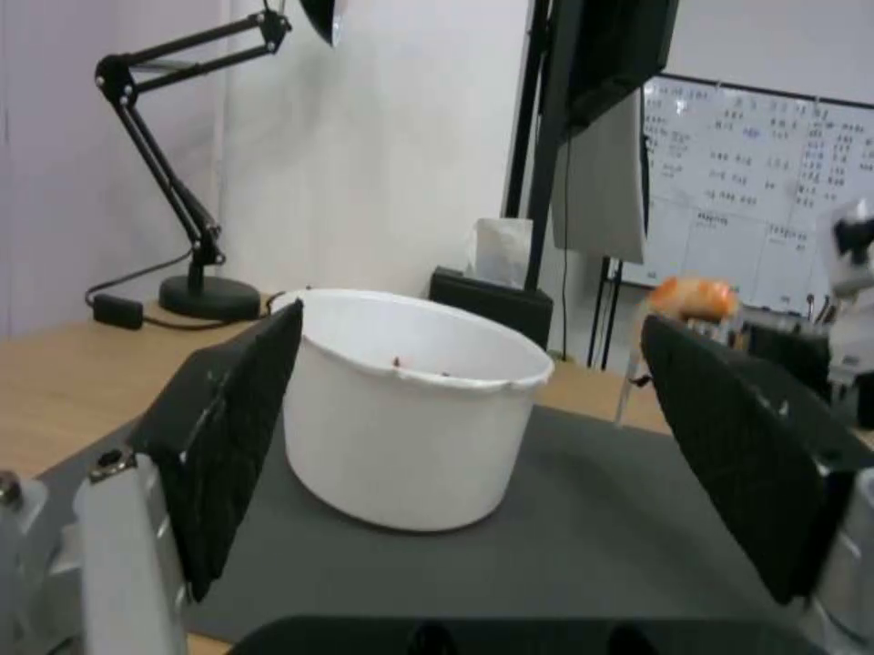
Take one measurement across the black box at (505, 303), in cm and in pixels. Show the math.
Actual size ≈ 19.7 cm
Opposite edges: (434, 272), (550, 323)
Apparent size = √((550 − 434)² + (323 − 272)²) = 127 px
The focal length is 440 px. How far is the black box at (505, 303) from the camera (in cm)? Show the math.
Distance = focal length × actual size ÷ apparent size = 440 × 19.7 ÷ 127 = 68.3 cm
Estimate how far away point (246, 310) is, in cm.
67.9
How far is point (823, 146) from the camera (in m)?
2.588
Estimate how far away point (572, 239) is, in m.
2.077
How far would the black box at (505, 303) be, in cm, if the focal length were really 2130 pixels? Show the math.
Distance = focal length × actual size ÷ apparent size = 2130 × 19.7 ÷ 127 = 330.4 cm
